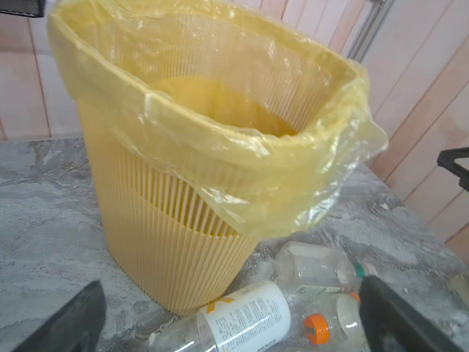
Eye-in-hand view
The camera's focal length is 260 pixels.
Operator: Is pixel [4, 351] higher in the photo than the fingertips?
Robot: No.
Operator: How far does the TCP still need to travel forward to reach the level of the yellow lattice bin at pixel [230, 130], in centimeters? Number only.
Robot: 6.0
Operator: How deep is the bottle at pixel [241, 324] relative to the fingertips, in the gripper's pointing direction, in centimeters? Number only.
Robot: 10.6
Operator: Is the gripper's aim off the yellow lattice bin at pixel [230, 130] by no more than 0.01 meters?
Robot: No.
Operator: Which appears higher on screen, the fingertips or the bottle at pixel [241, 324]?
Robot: The fingertips.
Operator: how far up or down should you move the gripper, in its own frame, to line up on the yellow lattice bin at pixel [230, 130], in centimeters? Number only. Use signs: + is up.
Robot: 3.3
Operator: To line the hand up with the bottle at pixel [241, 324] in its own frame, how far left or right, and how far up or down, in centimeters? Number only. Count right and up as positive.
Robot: [0.8, -20.4]
